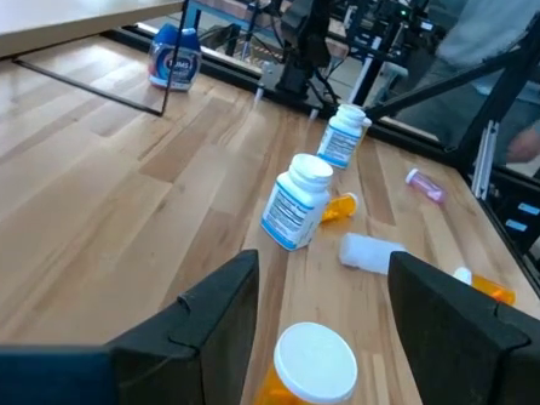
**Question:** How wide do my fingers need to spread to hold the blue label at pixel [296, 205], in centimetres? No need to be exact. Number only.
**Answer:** 5

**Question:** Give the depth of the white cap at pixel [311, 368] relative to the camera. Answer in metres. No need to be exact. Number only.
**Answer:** 0.20

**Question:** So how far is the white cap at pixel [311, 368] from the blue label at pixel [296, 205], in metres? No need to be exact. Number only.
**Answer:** 0.18

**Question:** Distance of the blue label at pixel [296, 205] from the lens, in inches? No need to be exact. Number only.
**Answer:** 14

